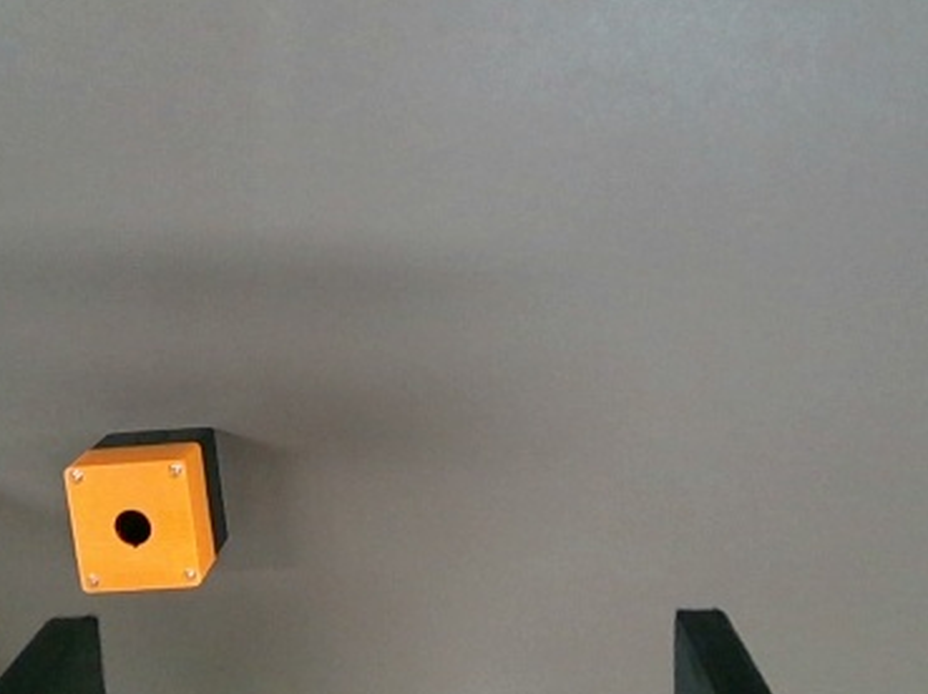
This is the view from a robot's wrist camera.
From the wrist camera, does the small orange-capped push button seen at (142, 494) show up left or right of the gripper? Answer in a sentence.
To reach the small orange-capped push button seen at (142, 494), the hand has to go left.
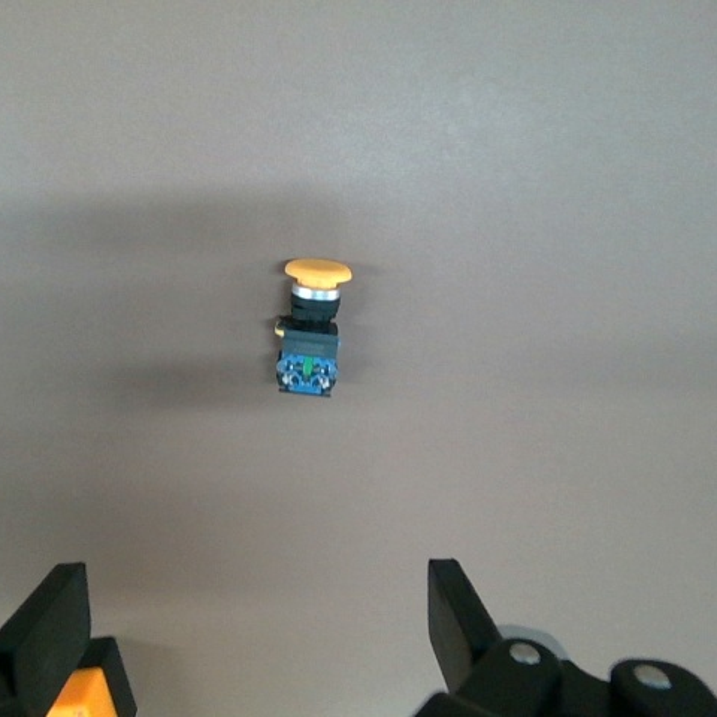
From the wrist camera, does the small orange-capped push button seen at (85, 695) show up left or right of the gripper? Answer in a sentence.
To reach the small orange-capped push button seen at (85, 695), the hand has to go left.
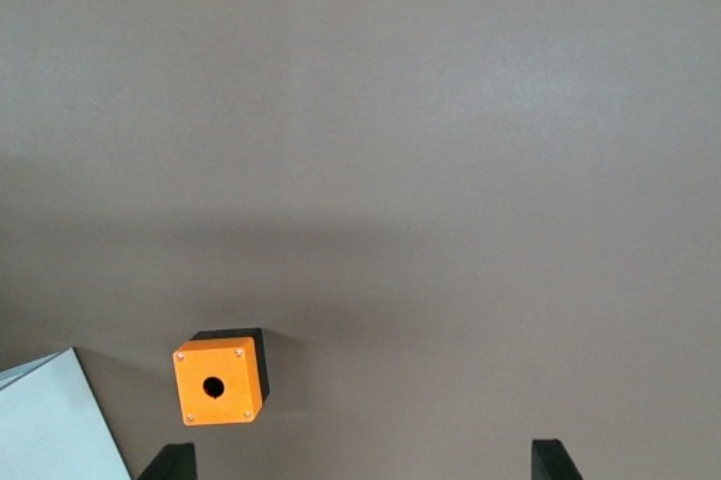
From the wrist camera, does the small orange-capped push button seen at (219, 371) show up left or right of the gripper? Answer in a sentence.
To reach the small orange-capped push button seen at (219, 371), the hand has to go left.
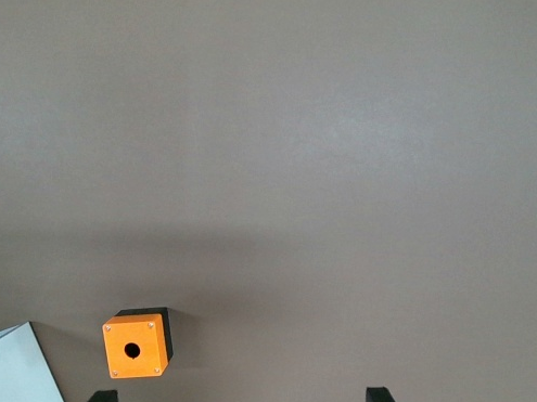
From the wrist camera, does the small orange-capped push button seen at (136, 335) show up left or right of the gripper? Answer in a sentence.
To reach the small orange-capped push button seen at (136, 335), the hand has to go left.
